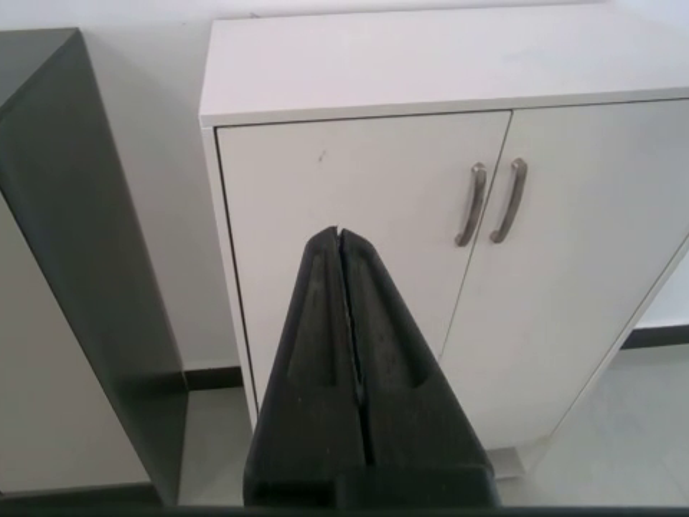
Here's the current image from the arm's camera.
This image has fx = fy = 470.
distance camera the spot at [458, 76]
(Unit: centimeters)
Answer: Maybe 46.0 cm.
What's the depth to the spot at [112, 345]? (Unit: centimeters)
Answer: Depth: 61.8 cm.
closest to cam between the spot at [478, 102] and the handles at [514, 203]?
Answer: Closer: the spot at [478, 102]
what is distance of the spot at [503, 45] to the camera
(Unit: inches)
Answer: Roughly 20.8 in.
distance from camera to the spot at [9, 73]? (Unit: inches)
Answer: Its depth is about 17.5 in.
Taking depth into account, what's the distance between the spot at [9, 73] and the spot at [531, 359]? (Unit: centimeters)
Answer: It comes to 76.4 cm.
